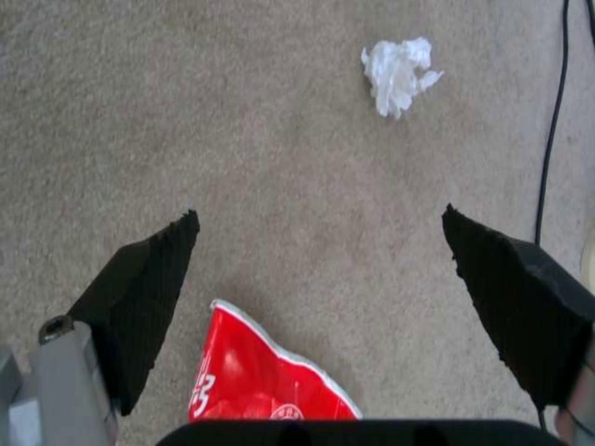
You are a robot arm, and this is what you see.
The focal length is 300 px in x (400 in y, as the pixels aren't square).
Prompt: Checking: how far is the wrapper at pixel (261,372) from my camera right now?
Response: 9.2 inches

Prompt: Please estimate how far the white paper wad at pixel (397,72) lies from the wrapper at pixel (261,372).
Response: 9.2 inches

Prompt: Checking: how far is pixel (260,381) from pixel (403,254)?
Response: 7.7 inches

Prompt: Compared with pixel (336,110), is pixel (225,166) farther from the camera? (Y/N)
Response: N

